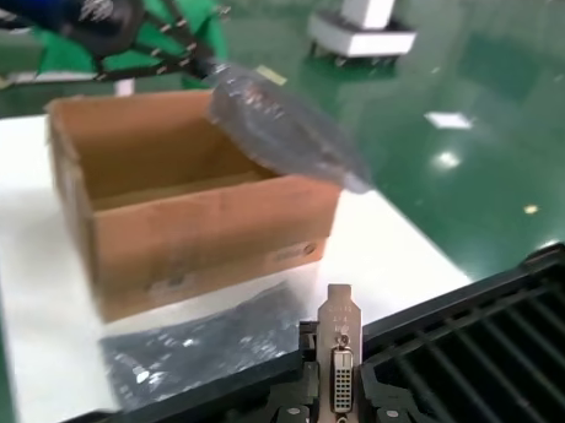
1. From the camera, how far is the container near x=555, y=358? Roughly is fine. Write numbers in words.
Forty-six centimetres
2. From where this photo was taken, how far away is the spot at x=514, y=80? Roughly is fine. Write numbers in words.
Three hundred fifty-four centimetres
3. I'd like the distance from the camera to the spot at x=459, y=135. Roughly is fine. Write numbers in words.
Two hundred sixty-seven centimetres
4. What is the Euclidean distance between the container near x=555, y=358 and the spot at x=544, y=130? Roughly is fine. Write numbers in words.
Two hundred eighty-nine centimetres
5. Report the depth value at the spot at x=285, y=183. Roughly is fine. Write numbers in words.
Fifty-seven centimetres
